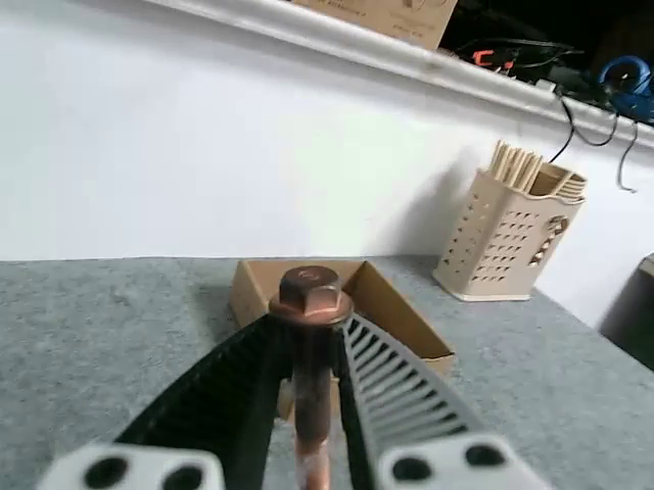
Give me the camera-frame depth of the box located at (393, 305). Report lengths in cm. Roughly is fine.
It's 50 cm away.
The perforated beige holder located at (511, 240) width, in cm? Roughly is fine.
It's about 15 cm across.
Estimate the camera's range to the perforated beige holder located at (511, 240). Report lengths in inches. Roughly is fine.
I'd say 24 in.
